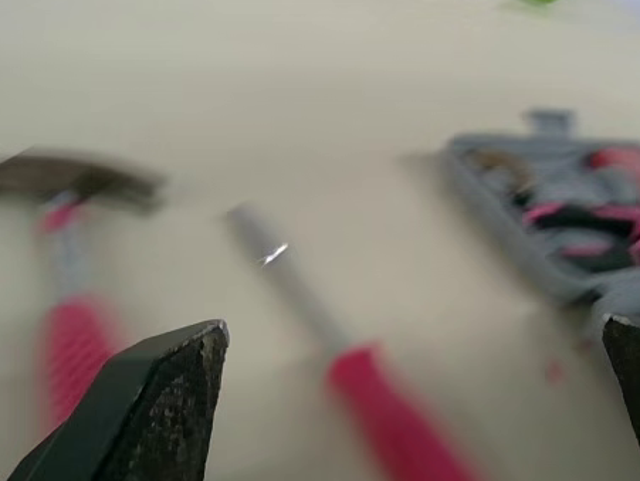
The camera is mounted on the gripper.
1. Which one's nearer, point (518, 253) or point (132, 233)?
point (132, 233)
2. Can you tell how far point (53, 437) is from the camera? Give it in mm. Digits only.
65
3. Compute the norm of the vector from point (579, 203) to point (528, 305). Give it in mm. Digits only.
85
